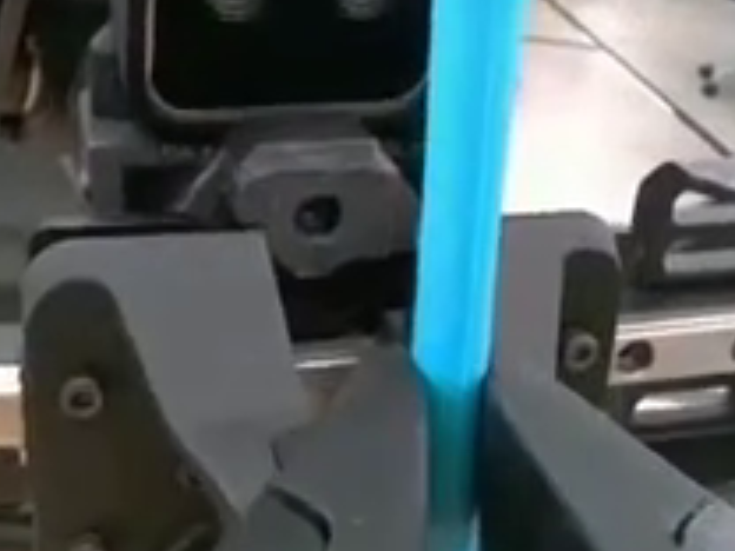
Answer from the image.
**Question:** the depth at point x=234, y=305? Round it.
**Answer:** 5 in

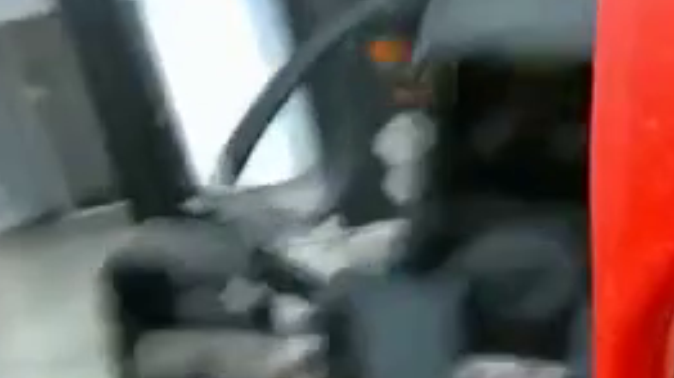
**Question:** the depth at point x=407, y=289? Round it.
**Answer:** 7 in

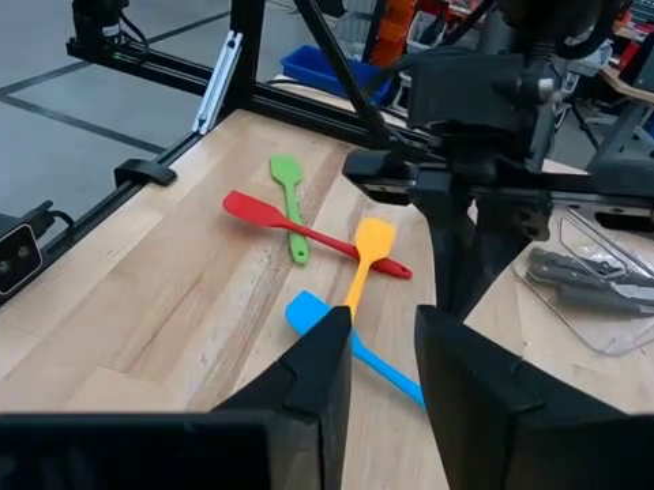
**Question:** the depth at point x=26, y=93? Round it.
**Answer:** 84 in

